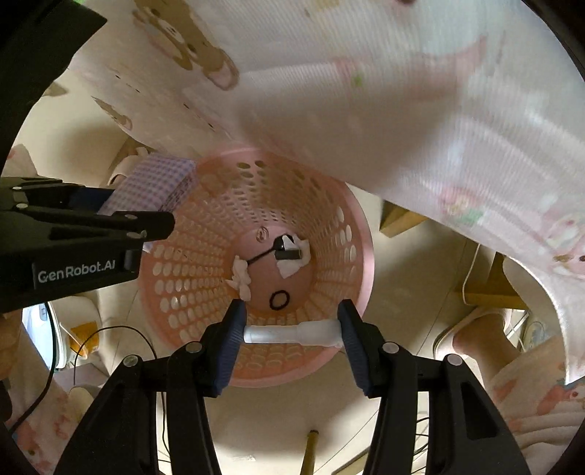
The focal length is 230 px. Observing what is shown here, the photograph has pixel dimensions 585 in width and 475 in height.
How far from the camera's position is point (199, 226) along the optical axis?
293 mm

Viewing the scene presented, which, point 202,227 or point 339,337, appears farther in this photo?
point 202,227

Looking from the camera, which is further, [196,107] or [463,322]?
[463,322]

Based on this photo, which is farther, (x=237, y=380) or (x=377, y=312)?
(x=377, y=312)

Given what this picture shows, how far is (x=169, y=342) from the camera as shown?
0.187 m

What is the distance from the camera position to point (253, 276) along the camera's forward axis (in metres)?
0.404

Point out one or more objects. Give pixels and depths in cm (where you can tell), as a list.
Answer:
- black ring (279,299)
- white tube (292,333): 11.8 cm

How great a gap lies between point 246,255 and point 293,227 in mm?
102

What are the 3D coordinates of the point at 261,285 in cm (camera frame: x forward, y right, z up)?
(40.3, -5.6, -7.0)

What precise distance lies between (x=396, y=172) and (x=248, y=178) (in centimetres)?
20.3

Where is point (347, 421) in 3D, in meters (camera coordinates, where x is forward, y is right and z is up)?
(0.363, 0.117, -0.374)

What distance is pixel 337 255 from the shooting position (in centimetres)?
27.5

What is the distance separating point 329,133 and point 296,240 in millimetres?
307

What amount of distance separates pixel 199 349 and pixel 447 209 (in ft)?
0.424

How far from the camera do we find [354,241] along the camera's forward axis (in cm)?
21.3

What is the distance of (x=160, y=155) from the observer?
0.150m

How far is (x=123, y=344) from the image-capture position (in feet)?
1.320

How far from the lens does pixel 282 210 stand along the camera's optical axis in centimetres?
35.3
